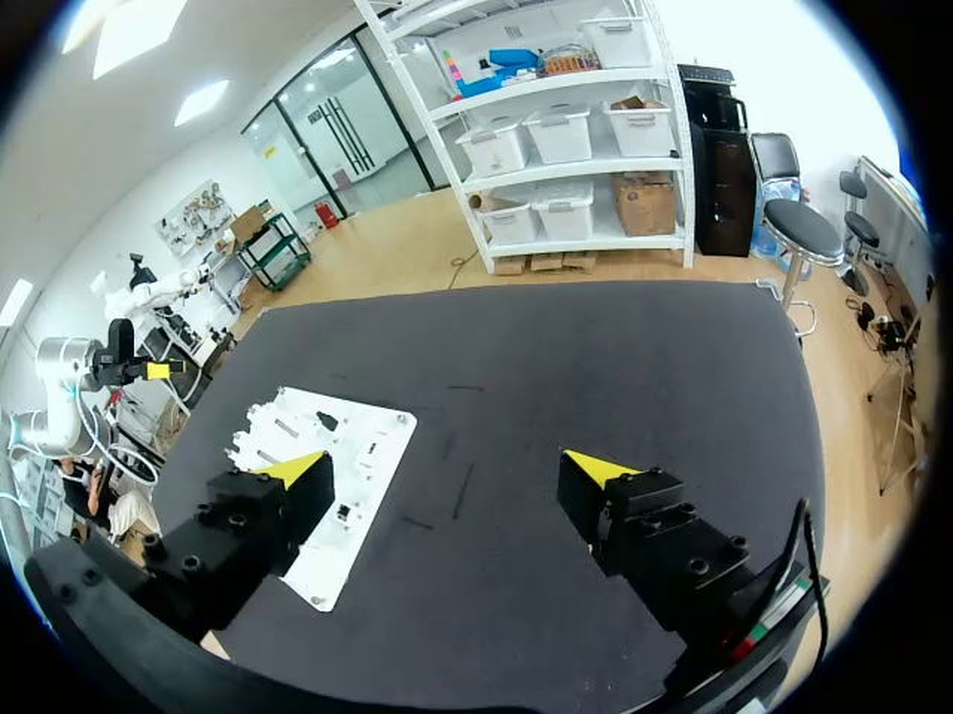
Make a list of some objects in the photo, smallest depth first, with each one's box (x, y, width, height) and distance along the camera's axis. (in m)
1. white plastic board: [229, 387, 188, 224], 0.352 m
2. white plastic storage bin: [603, 103, 72, 55], 0.845 m
3. white plastic storage bin: [523, 104, 70, 60], 1.008 m
4. white metal shelf: [462, 138, 221, 55], 1.014 m
5. brown cardboard box: [612, 171, 64, 66], 1.081 m
6. white metal shelf: [488, 226, 197, 31], 1.114 m
7. white plastic storage bin: [456, 116, 70, 61], 1.148 m
8. white plastic storage bin: [532, 181, 62, 60], 1.255 m
9. brown cardboard box: [563, 251, 34, 21], 1.394 m
10. white plastic storage bin: [476, 202, 65, 43], 1.417 m
11. brown cardboard box: [530, 253, 33, 19], 1.505 m
12. brown cardboard box: [494, 256, 32, 19], 1.621 m
13. brown cardboard box: [229, 207, 38, 38], 2.618 m

